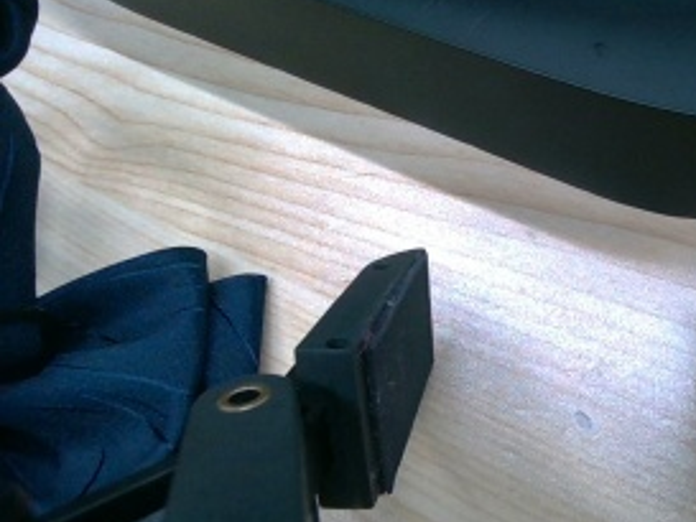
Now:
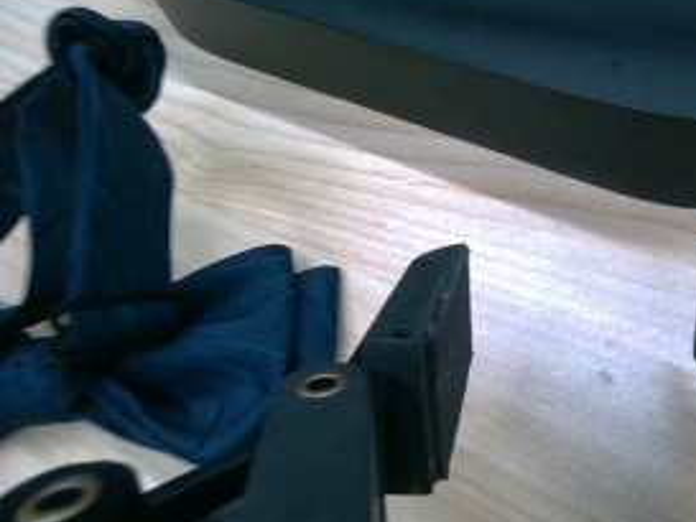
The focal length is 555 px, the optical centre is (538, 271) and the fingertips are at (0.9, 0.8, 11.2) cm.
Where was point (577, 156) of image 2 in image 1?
[557, 151]
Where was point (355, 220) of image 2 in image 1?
[289, 217]
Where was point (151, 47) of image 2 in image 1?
out of view
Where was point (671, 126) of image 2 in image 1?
[672, 123]
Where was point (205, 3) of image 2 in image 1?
out of view
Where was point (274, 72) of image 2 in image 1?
[197, 33]
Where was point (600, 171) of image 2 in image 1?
[582, 171]
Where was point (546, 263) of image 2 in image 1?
[516, 277]
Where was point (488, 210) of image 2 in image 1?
[448, 210]
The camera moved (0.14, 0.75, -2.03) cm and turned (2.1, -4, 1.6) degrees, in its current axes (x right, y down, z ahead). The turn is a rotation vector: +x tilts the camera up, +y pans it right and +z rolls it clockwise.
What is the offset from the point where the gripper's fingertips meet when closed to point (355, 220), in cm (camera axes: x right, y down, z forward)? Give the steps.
Same point in image 1: (289, 217)
Lens distortion: small
Corrected for the turn = (289, 217) rotated by (-2.1, 4, -1.6) degrees = (334, 245)
Shift in y = 245 - 220 = 25 px
Pixels from centre = 245 - 271 = -26 px
Depth = (focal length * move down - pixels from centre * move ahead) / shift = (555 * 0.75 - (-26) * (-2.03)) / 25 = (416.25 - 52.78) / 25 = 363.47 / 25 = 14.5 cm
Right of the camera = (x - centre x) * depth / focal length = (355 - 538) * 14.5 / 555 = -4.8 cm
Down from the camera = (y - centre y) * depth / focal length = (220 - 271) * 14.5 / 555 = -1.3 cm
Offset = (right, down, depth) - fingertips = (-4.8, -1.3, 14.5) - (0.9, 0.8, 11.2) = (-5.7, -2.1, 3.3) cm
Would the fingertips close on that exact spot? no
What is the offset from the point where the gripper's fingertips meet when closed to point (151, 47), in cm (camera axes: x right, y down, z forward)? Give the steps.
Same point in image 1: out of view, so can't triangulate
Depth by eye: about 12.6 cm
Right of the camera: about -8.9 cm
Down from the camera: about -5.2 cm
Offset = (right, down, depth) - fingertips = (-8.9, -5.2, 12.6) - (0.9, 0.8, 11.2) = (-9.8, -6.0, 1.4) cm
Would the fingertips close on that exact spot? no
